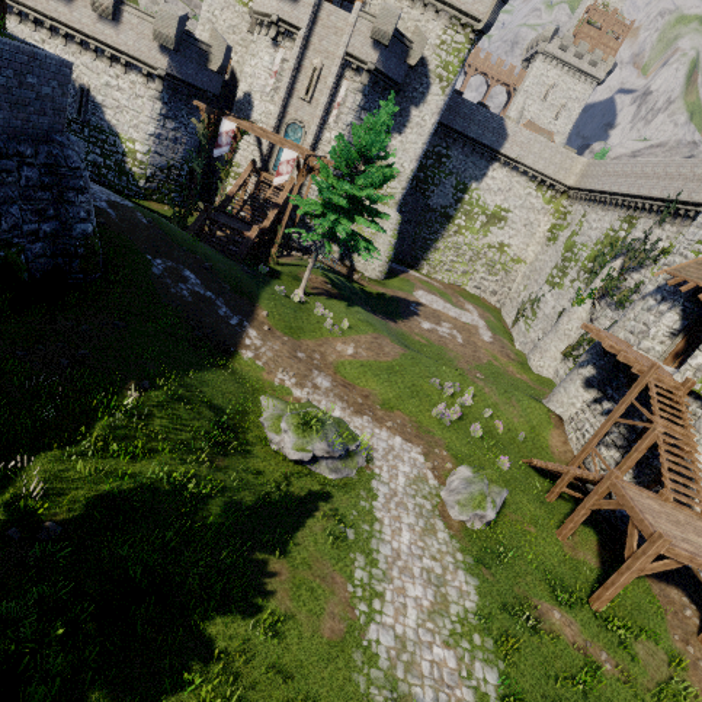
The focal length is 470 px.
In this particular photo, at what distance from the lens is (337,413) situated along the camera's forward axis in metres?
18.8

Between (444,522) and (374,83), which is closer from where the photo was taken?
(444,522)

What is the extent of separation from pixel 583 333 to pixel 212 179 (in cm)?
3114

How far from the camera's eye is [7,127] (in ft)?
39.1

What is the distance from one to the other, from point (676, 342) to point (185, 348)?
22.1m

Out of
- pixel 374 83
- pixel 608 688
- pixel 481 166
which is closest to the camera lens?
pixel 608 688

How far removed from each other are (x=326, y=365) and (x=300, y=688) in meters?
14.6

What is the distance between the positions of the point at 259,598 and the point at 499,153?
152ft

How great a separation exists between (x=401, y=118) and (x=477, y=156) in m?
11.6

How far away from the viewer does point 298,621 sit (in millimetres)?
9873

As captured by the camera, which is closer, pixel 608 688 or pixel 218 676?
pixel 218 676

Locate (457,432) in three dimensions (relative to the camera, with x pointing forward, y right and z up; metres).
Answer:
(21.41, 4.88, -3.82)

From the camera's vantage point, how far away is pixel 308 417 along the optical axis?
14.9 m

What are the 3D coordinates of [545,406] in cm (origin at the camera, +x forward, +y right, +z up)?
(2724, 1129, -331)

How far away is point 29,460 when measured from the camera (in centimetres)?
938

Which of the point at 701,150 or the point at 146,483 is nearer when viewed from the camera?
the point at 146,483

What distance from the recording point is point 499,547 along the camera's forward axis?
15.4m

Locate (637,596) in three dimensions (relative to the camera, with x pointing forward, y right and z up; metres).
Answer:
(15.56, 9.70, -8.37)

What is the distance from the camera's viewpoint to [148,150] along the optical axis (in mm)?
33231

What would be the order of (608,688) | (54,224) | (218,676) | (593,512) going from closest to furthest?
1. (218,676)
2. (608,688)
3. (54,224)
4. (593,512)

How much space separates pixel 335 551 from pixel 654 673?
9.94 m

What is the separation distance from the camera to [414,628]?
11.0 m

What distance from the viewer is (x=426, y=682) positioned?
32.4 feet
